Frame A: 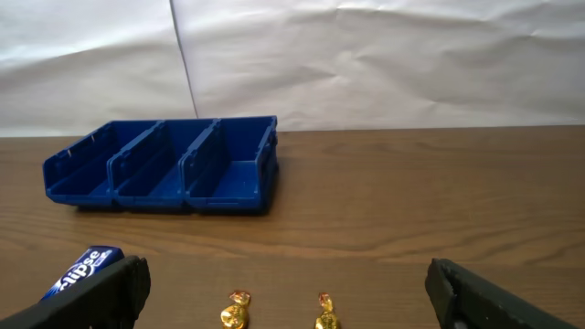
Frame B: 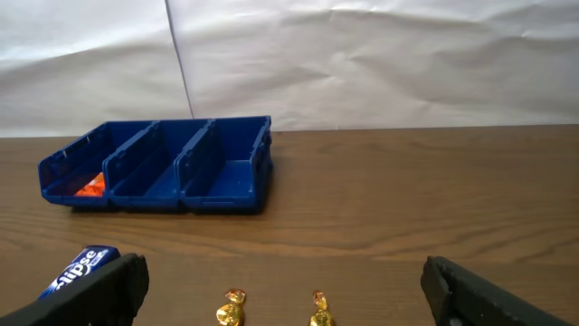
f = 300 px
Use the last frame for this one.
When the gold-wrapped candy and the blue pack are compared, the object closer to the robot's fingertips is the gold-wrapped candy.
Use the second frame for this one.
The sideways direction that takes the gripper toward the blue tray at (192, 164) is left.
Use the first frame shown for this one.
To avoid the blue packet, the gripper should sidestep right.
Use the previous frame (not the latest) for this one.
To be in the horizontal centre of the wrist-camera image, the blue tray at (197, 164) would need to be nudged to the right.
